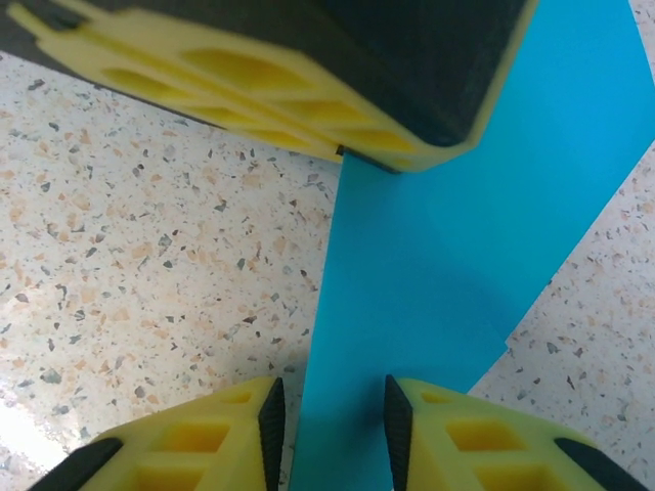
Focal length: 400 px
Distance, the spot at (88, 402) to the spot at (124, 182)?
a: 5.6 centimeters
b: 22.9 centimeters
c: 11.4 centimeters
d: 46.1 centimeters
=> a
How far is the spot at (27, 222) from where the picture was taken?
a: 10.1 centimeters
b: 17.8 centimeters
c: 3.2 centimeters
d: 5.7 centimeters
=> a
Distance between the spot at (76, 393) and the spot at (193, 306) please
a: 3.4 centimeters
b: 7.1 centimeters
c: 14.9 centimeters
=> a
